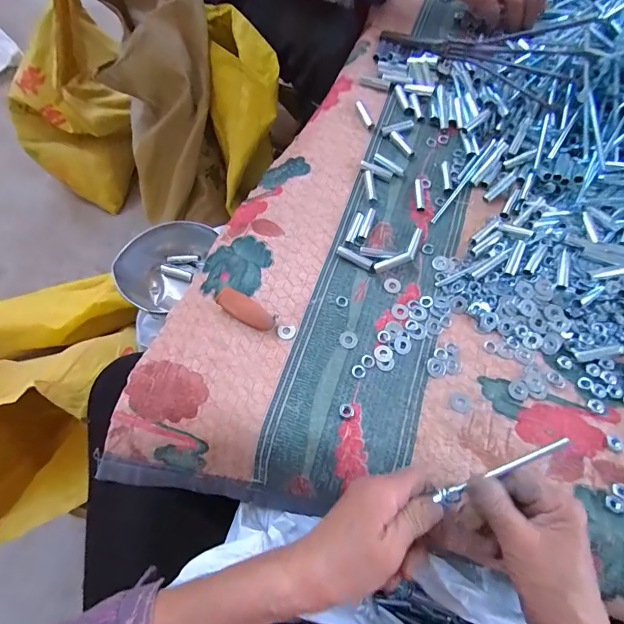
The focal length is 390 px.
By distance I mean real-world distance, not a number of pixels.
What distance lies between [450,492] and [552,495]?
68mm

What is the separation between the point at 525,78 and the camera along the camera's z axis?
512 mm

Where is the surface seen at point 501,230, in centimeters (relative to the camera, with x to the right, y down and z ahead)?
(22.0, -9.4, 45.3)

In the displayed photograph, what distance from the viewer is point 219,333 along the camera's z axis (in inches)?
16.40

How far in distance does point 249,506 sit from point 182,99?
0.71 m

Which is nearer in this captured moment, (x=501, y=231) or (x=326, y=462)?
(x=326, y=462)

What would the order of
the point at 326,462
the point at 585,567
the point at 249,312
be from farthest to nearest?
the point at 249,312 > the point at 326,462 > the point at 585,567

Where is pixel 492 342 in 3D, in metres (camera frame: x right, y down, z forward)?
(0.189, 0.032, 0.410)

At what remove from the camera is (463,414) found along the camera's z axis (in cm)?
38.1

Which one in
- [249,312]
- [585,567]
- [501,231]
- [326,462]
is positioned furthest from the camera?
[501,231]

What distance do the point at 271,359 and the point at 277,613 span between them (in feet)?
0.70

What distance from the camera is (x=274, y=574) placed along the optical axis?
26.1 centimetres

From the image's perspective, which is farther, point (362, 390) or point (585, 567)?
point (362, 390)

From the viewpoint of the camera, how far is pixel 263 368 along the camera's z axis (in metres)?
0.40

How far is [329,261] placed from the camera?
0.45 meters

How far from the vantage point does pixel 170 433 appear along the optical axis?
0.39m

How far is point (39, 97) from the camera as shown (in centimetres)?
93.2

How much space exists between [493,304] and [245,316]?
0.27 meters

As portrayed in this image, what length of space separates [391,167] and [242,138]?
1.246 ft

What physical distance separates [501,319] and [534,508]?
19.4cm

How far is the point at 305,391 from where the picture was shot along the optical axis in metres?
0.39

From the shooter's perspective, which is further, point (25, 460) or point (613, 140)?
point (25, 460)

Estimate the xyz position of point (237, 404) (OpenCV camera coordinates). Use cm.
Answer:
(-7.3, 9.1, 38.4)
